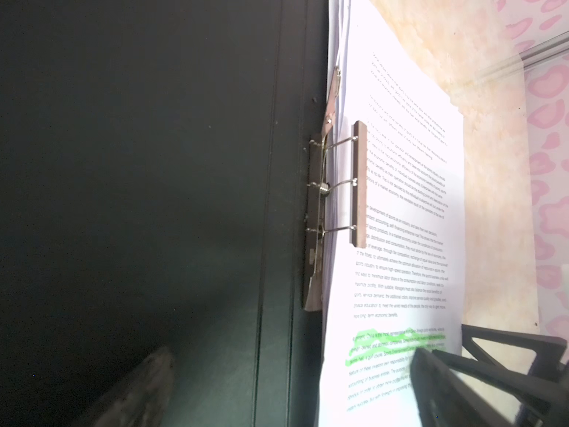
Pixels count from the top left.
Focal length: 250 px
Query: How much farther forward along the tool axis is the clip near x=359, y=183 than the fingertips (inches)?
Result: Roughly 2.8 inches.
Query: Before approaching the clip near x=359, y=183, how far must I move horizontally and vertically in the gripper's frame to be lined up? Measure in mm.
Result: Move 42 millimeters to the right and 42 millimeters up.
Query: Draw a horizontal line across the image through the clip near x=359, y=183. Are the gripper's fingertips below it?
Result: Yes.
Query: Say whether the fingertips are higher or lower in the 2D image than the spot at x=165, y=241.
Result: The fingertips are lower in the 2D image.
